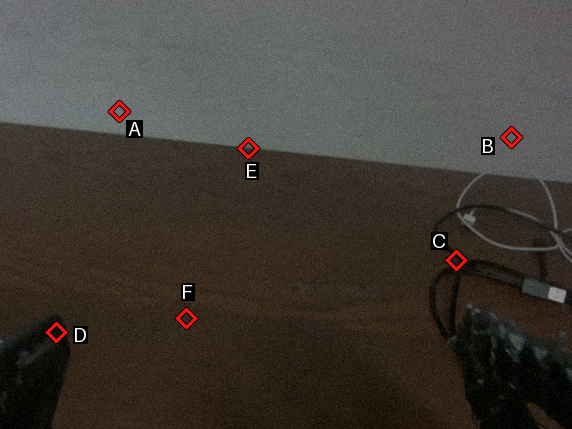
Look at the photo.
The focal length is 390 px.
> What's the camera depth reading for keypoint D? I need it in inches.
3.3 in
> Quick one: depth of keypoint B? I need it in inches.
23.7 in
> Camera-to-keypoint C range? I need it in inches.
16.8 in
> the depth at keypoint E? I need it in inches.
24.2 in
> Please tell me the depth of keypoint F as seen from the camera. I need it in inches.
12.3 in
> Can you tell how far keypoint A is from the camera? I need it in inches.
23.1 in
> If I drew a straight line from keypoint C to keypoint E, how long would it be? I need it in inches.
13.5 in
